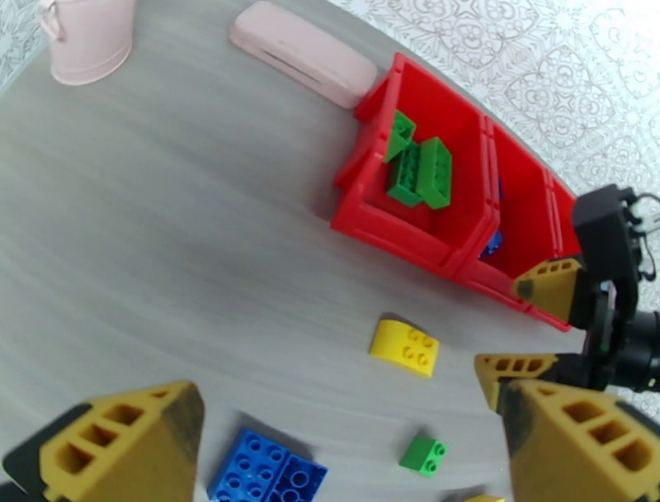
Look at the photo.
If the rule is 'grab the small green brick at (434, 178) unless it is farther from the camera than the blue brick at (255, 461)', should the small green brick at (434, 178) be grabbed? no
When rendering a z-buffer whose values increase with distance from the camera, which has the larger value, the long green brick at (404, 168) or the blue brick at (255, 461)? the long green brick
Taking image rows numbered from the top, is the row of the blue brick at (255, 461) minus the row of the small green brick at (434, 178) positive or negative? positive
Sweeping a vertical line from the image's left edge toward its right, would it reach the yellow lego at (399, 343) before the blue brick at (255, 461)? no
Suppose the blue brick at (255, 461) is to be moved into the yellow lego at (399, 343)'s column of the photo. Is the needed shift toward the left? no
